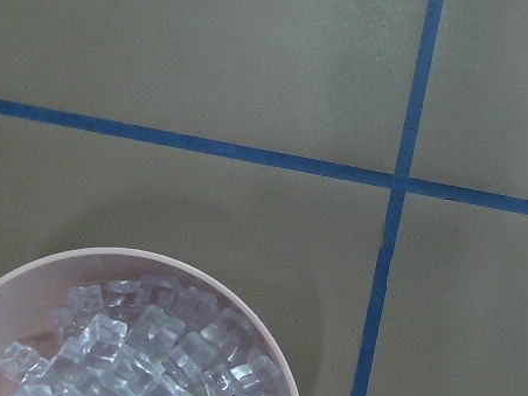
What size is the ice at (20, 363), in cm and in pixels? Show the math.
Physical size ≈ 2.4 cm
Endpoints: (5, 350), (36, 376)
Apparent size = √((36 - 5)² + (376 - 350)²) = 40 px
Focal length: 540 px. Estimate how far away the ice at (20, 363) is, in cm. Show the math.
Distance = focal length × physical size / apparent size = 540 × 2.4 / 40 = 32.4 cm
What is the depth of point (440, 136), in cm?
36.7
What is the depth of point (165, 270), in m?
0.292
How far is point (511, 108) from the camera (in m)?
0.367
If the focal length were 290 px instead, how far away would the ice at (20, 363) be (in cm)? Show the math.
Distance = focal length × physical size / apparent size = 290 × 2.4 / 40 = 17.4 cm
